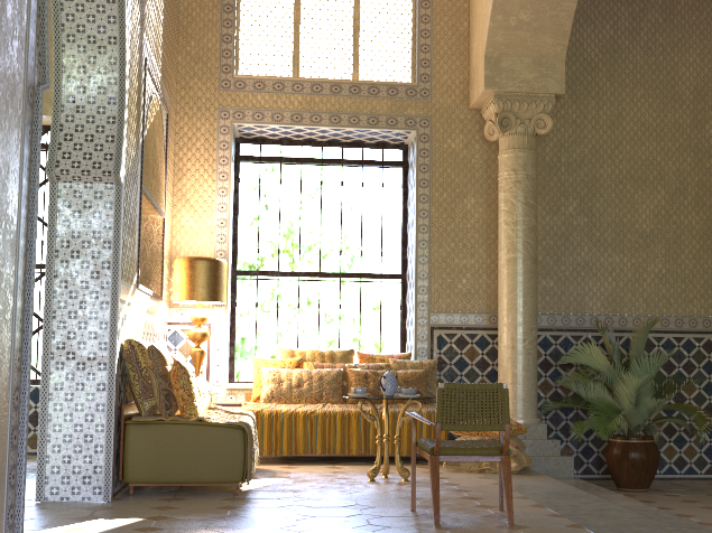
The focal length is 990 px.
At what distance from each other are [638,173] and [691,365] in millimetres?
3143

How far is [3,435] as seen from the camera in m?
5.89

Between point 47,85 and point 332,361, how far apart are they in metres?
8.57

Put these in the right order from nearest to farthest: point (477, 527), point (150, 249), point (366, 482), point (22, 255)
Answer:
point (22, 255)
point (477, 527)
point (366, 482)
point (150, 249)

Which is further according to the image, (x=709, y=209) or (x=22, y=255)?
(x=709, y=209)

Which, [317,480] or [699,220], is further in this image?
[699,220]

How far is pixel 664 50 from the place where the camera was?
15818mm

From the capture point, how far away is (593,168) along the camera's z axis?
1553 centimetres

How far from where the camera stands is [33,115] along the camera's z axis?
639cm

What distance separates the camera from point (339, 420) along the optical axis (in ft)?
44.3

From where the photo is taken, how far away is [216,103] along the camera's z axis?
596 inches

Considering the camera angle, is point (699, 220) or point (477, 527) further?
point (699, 220)

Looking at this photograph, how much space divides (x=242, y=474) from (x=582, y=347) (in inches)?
235

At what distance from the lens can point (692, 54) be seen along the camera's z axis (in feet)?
52.0

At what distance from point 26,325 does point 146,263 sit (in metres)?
7.14

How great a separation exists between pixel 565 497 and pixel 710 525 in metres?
1.86

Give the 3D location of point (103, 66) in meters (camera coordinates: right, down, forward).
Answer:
(-2.50, -1.98, 9.96)

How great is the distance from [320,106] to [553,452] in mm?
6229

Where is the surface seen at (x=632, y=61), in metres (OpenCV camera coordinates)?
(4.44, -3.29, 15.76)

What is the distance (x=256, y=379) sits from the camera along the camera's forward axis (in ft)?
47.0

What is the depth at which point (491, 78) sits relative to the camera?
14.4 m

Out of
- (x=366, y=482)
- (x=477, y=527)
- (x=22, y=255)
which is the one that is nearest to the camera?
(x=22, y=255)

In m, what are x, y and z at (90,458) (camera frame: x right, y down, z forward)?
(-2.55, 1.85, 9.64)
